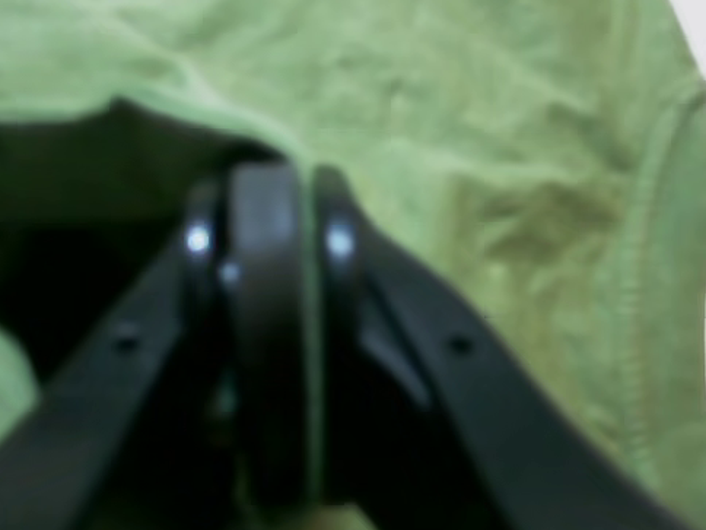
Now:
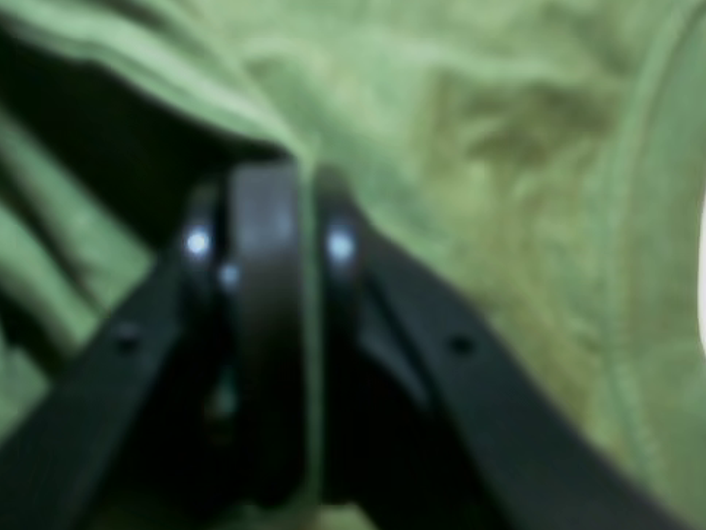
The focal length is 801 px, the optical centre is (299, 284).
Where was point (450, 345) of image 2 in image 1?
on the gripper
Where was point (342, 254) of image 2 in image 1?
on the gripper
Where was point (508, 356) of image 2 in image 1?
on the gripper
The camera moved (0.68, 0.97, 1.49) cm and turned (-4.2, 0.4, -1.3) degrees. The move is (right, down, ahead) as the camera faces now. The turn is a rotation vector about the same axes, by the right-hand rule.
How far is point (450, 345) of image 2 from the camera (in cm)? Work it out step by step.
In image 1: it moves with the camera, so can't triangulate
Depth by eye: about 8.3 cm
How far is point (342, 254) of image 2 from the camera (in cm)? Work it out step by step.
In image 1: it moves with the camera, so can't triangulate
Depth by eye: about 9.3 cm
